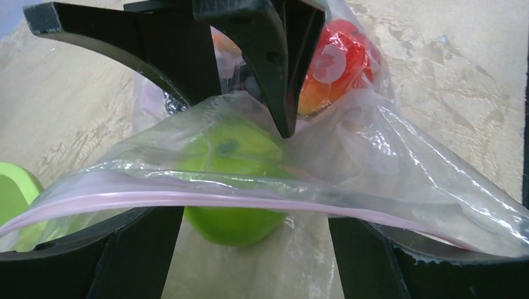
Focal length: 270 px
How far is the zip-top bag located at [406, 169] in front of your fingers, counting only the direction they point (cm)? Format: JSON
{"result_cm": 3.8}
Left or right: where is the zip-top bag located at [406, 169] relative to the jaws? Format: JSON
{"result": "right"}
